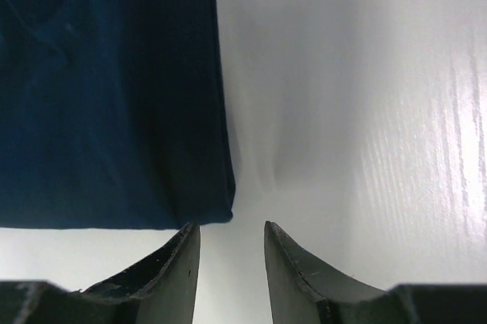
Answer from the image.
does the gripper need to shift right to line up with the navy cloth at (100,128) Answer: No.
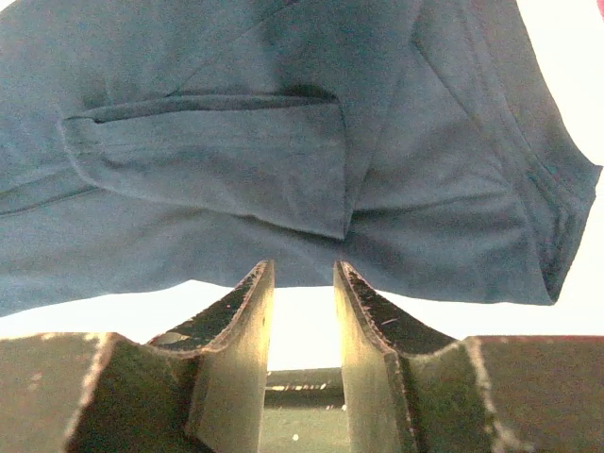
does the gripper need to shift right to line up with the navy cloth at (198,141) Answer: No.
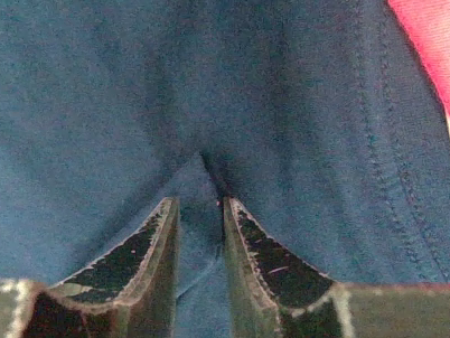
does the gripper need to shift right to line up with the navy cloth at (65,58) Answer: No.
